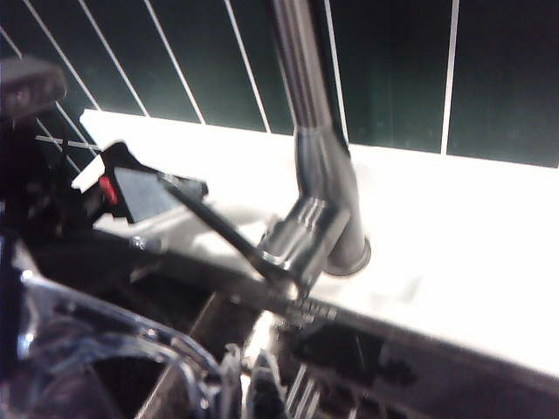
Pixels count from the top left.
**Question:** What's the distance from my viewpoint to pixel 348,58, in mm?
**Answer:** 279 millimetres

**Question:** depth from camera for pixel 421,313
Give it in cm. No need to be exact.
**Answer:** 29 centimetres

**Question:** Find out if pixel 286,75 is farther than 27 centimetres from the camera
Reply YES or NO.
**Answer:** NO

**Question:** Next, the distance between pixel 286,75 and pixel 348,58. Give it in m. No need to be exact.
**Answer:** 0.09 metres

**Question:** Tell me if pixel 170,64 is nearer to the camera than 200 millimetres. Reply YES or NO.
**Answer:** NO

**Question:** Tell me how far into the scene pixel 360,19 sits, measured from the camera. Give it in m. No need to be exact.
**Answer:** 0.26 metres

